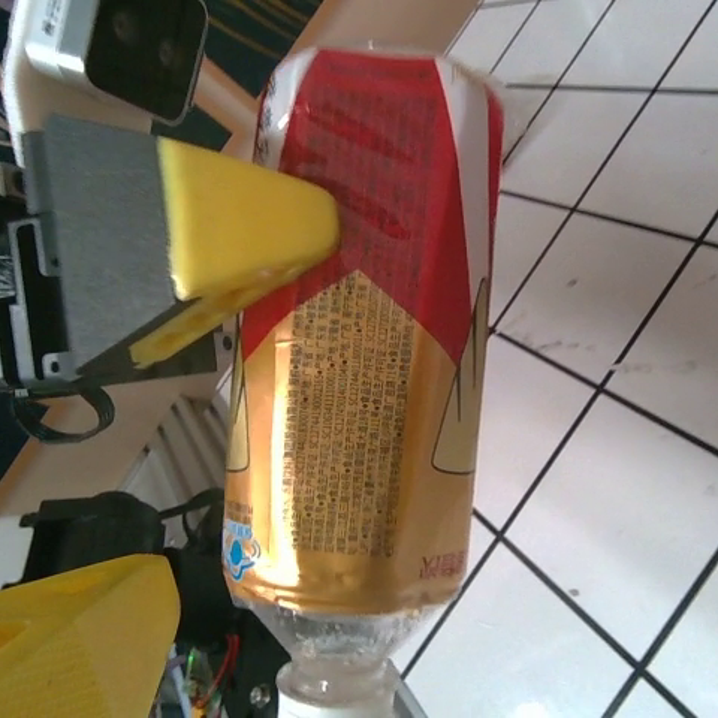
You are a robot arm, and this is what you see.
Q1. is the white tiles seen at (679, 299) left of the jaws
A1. No

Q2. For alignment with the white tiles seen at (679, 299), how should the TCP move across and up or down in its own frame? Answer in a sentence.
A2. To line the gripper up with the white tiles seen at (679, 299) in its own frame, it should move 5.1 inches to the right and 1.6 inches down.

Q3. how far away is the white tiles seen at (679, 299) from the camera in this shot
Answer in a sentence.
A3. In camera coordinates, the white tiles seen at (679, 299) have a depth of 12.7 inches.

